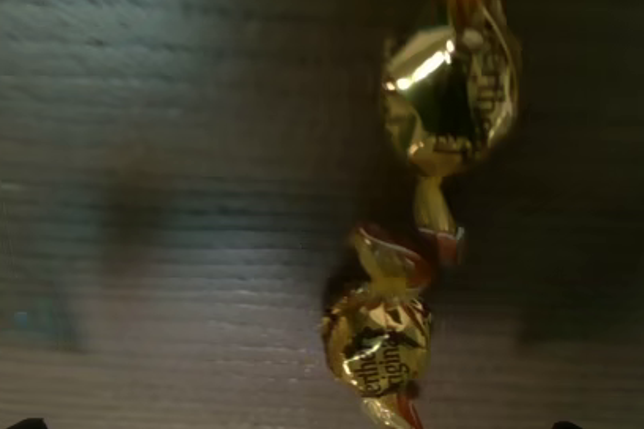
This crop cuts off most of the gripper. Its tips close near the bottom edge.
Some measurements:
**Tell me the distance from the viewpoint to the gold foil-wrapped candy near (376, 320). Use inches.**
3.9 inches

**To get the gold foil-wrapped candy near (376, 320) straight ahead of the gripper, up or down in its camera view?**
Up

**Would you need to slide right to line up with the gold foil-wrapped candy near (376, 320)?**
Yes

